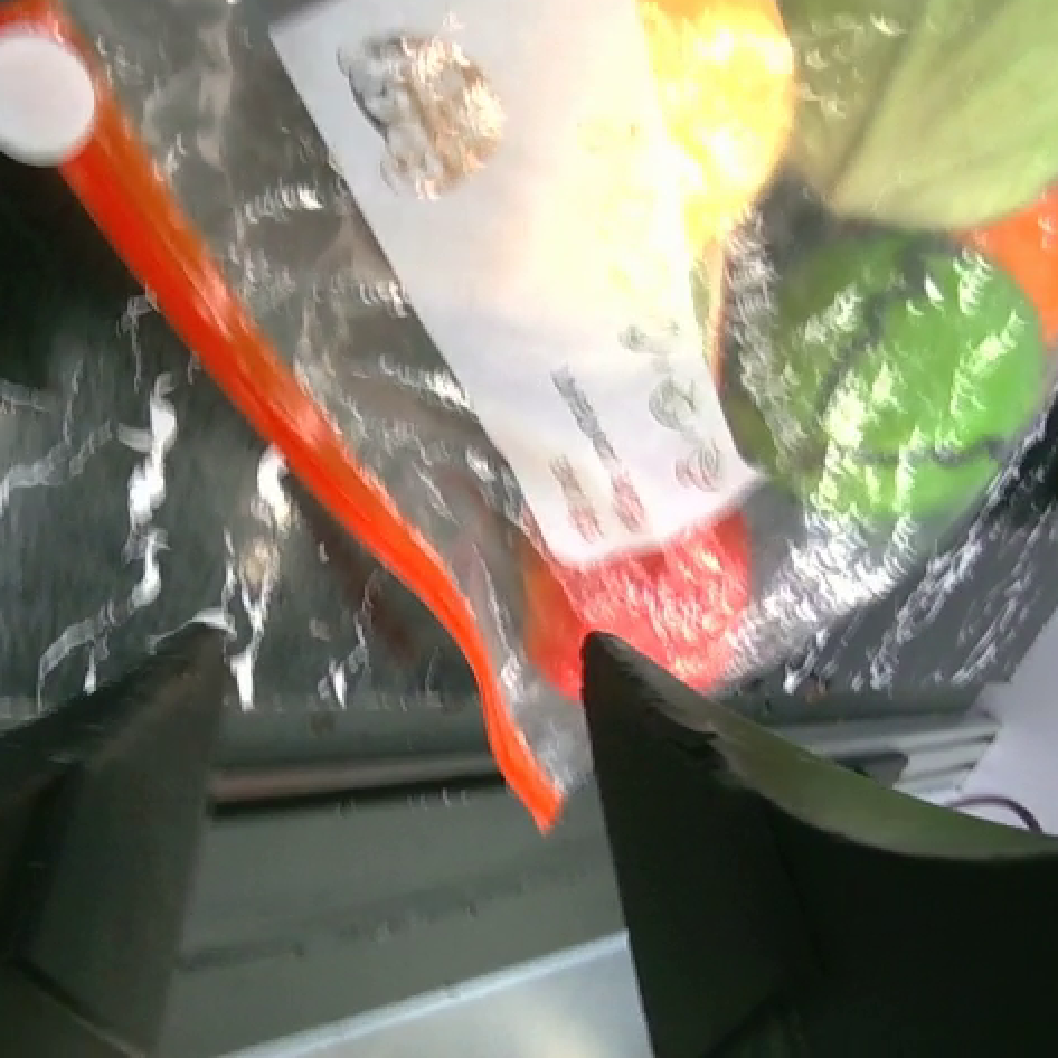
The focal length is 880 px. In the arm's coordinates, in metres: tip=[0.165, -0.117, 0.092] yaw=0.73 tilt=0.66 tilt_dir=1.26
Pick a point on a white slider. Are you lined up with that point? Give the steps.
White slider: at (27, 92)
Spot straight below the gripper: (210, 447)
Error right in the image ≈ -0.038 m
Error up in the image ≈ 0.084 m
Image right, in the arm's axes = (cos(yaw), sin(yaw)) = (cos(0.73), sin(0.73)) = (0.745, 0.667)
Image up, in the arm's axes = (-sin(yaw), cos(yaw)) = (-0.667, 0.745)
Move = error right × image right + error up × image up = -0.038 × (0.745, 0.667) + 0.084 × (-0.667, 0.745) = (-0.084, 0.037) m
Target = tip + move = (0.165, -0.117) + (-0.084, 0.037) = (0.081, -0.080) m
Length of the move = √((-0.084)² + 0.037²) = 0.092 m
Lined up (within 0.02 m)? 0.092 ≥ 0.02, so no
